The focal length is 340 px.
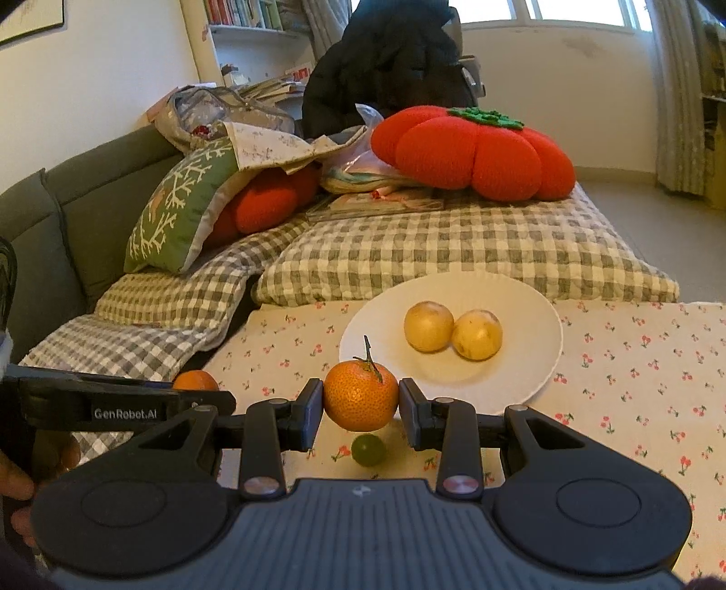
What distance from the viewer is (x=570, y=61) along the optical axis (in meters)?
1.374

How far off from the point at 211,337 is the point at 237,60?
1.771 metres

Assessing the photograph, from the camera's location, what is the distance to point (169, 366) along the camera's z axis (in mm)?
384

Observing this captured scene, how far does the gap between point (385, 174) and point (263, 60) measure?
5.642ft

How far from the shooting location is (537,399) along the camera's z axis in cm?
26.4

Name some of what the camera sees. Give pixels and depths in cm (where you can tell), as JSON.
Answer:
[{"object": "white plate", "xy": [531, 363], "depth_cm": 26.3}, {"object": "small green fruit", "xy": [369, 449], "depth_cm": 25.2}, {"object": "stem", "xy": [368, 358]}]

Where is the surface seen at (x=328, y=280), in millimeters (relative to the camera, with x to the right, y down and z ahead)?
(-44, -39, 472)

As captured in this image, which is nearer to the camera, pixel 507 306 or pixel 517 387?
pixel 517 387

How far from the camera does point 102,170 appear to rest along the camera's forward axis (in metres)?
0.710

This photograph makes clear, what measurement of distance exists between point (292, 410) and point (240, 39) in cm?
203.4

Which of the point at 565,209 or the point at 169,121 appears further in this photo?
the point at 169,121

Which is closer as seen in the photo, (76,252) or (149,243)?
(149,243)

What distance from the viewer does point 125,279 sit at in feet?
2.309

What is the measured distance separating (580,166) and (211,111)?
85.41 inches

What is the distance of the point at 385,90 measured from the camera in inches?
39.59

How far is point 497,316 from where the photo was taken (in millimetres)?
334

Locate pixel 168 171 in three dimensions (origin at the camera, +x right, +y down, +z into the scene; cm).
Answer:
(-60.2, -43.0, 86.9)

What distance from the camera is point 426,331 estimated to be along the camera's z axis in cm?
32.4
